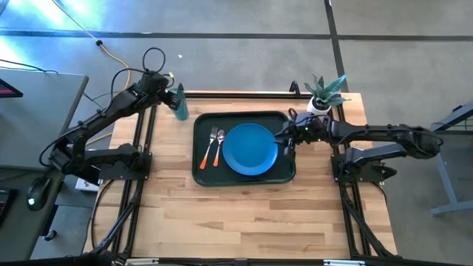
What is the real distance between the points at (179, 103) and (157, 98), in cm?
8.3
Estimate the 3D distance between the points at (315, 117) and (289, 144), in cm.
16.8
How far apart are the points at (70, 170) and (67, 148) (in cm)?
7.1
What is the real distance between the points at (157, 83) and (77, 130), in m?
0.278
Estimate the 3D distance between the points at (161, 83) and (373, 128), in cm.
73.7
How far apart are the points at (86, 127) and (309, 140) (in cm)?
71.8
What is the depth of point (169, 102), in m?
0.914
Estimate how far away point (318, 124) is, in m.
0.777
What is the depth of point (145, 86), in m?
0.780
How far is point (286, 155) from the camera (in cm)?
85.5
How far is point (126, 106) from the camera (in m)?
0.733
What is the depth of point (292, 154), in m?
0.857
